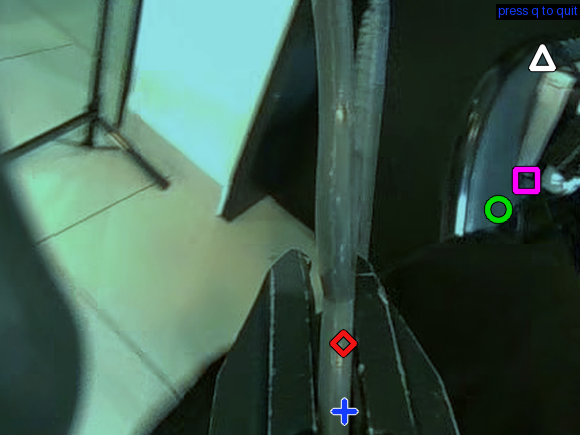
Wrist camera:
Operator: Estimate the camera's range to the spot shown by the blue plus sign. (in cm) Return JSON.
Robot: {"estimate_cm": 7.3}
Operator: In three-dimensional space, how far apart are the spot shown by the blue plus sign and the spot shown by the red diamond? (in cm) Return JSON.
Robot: {"estimate_cm": 0.9}
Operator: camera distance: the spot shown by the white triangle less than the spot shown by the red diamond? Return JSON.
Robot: {"estimate": false}
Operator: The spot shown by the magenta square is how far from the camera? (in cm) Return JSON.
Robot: {"estimate_cm": 60.7}
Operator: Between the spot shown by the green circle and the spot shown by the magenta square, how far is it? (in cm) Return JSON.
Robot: {"estimate_cm": 6.8}
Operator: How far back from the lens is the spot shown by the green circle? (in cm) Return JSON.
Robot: {"estimate_cm": 56.9}
